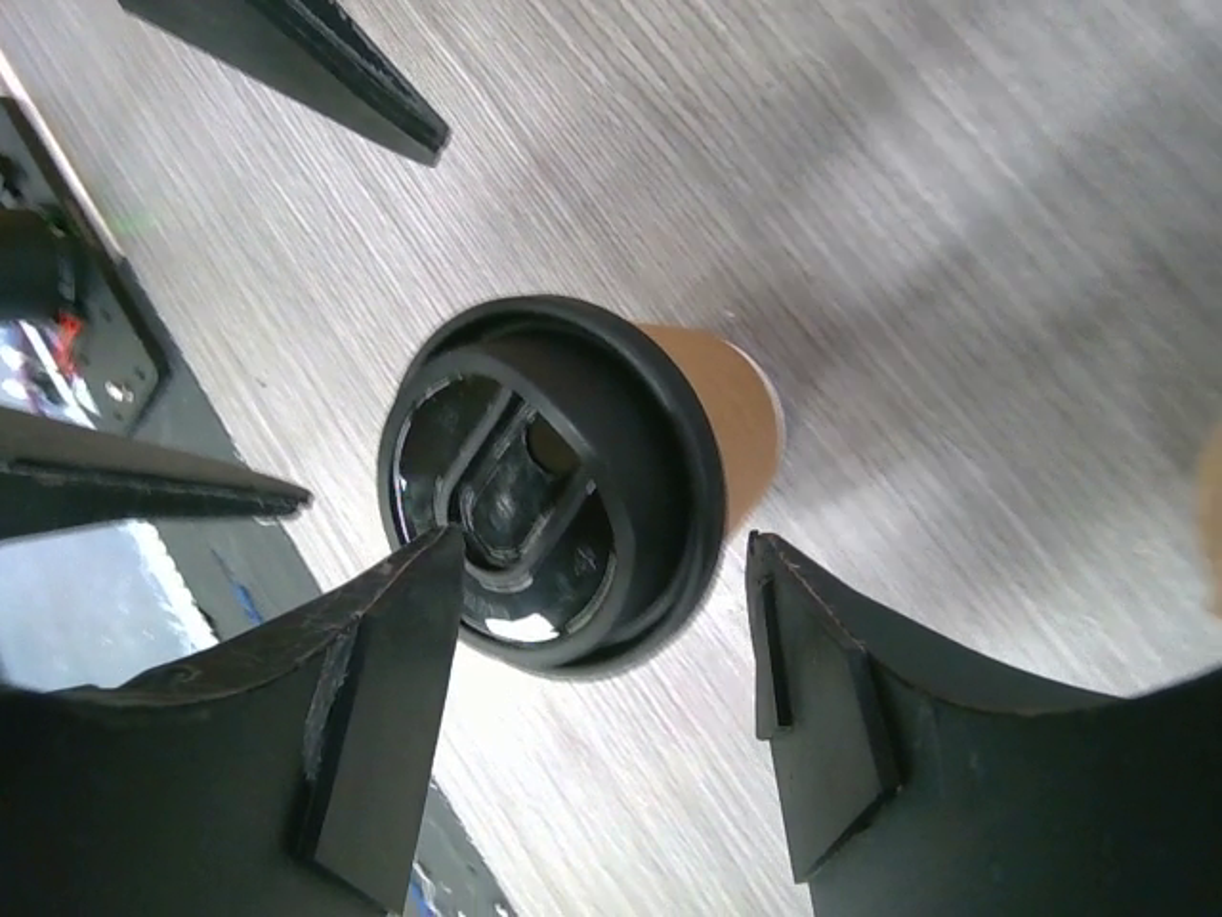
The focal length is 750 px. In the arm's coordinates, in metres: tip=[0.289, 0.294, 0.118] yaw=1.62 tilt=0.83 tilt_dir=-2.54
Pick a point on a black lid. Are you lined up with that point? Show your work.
Black lid: at (545, 430)
Going straight down, the gripper lands at: (599, 548)
Error right in the picture ≈ -0.012 m
Error up in the picture ≈ 0.023 m
Picture right, in the arm's axes = (cos(yaw), sin(yaw)) = (cos(1.62), sin(1.62)) = (-0.049, 0.999)
Picture up, in the arm's axes = (-sin(yaw), cos(yaw)) = (-0.999, -0.049)
Move = error right * picture right + error up * picture up = -0.012 * (-0.049, 0.999) + 0.023 * (-0.999, -0.049) = (-0.022, -0.013) m
New position = tip + move = (0.289, 0.294) + (-0.022, -0.013) = (0.267, 0.281) m
Distance to move = sqrt((-0.022)^2 + (-0.013)^2) = 0.026 m
Lined up (within 0.02 m)? 0.026 >= 0.02, so no
